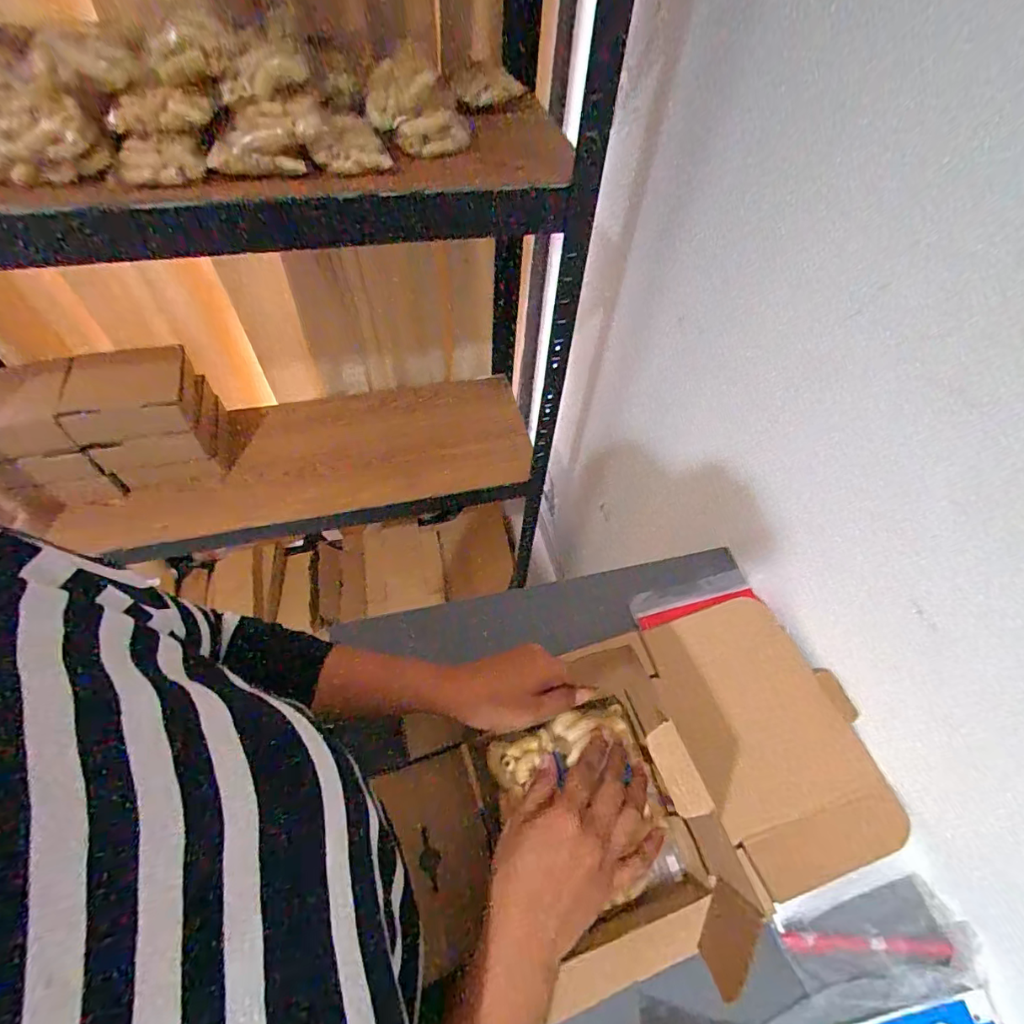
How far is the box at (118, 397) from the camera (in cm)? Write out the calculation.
Opposite edges: (56, 413), (199, 394)
Actual size across the view ≈ 22.2 cm
Size in the image = √((199 − 56)² + (413 − 394)²) = 144 px
Focal length ≈ 500 px
Depth = focal length × actual size ÷ size in the image = 500 × 22.2 ÷ 144 = 77.1 cm
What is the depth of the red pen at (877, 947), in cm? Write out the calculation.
Opposite edges: (782, 942), (954, 952)
Actual size across the view ≈ 14.2 cm
Size in the image = √((954 − 782)² + (952 − 942)²) = 172 px
Depth = focal length × actual size ÷ size in the image = 500 × 14.2 ÷ 172 = 41.3 cm
